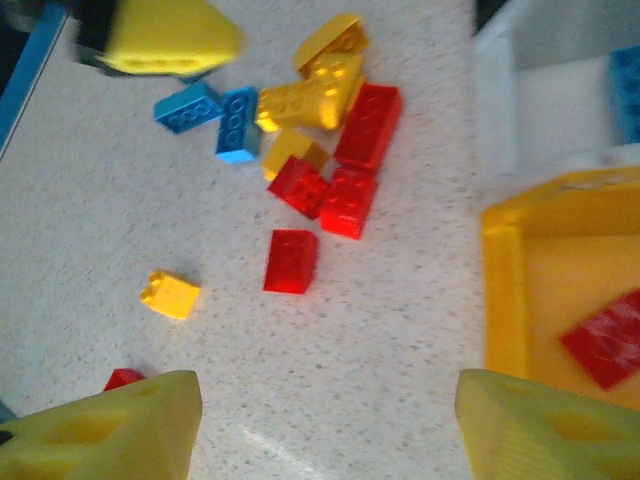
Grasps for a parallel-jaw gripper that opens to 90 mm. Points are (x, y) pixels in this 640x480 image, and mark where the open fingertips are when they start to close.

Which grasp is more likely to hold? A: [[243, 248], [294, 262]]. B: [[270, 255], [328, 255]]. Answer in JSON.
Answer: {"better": "B", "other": "finger_hits_object"}

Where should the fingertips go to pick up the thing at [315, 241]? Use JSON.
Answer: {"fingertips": [[261, 274], [335, 266]]}

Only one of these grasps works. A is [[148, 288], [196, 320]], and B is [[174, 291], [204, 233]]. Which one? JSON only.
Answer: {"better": "A", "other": "finger_hits_object"}

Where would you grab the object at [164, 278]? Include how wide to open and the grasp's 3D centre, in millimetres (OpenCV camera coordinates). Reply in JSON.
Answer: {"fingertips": [[163, 324], [191, 265]], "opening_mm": 58, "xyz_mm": [-127, 45, 345]}

